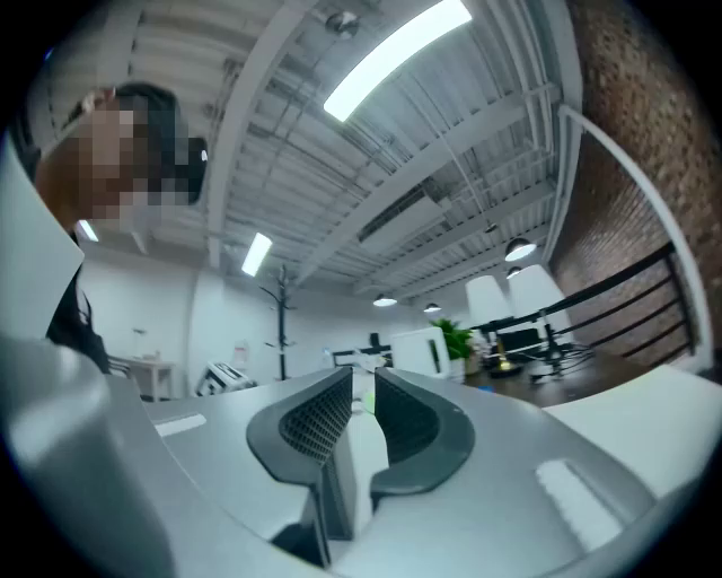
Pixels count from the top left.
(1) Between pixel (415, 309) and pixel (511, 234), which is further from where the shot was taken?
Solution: pixel (415, 309)
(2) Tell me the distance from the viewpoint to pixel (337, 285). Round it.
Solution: approximately 5.1 meters
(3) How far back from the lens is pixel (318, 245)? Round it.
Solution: approximately 3.4 meters
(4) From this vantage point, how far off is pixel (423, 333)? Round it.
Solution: approximately 0.6 meters
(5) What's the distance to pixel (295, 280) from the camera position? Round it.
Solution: approximately 4.2 meters
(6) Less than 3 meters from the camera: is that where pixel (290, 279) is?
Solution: no
